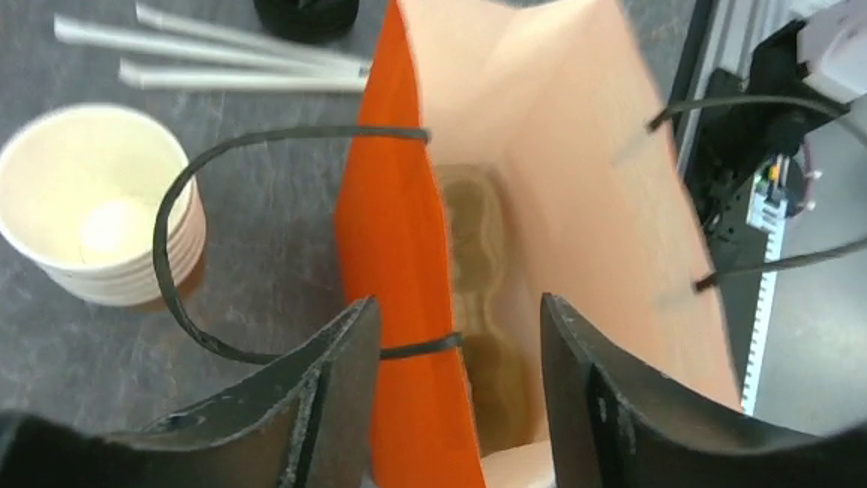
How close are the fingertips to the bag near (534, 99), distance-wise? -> 225 millimetres
